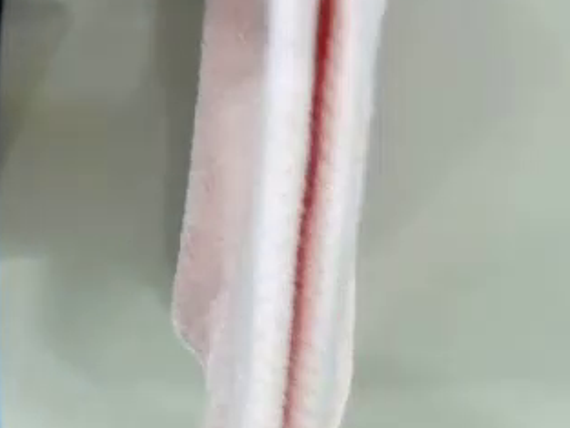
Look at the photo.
1. How far does the camera sit from the surface at (24, 166)?
roughly 21.0 inches
2. What is the distance between the surface at (97, 13) and the surface at (24, 166), measured point to point?
roughly 5.6 inches
3. How much distance separates the camera from the surface at (128, 281)?
roughly 21.1 inches
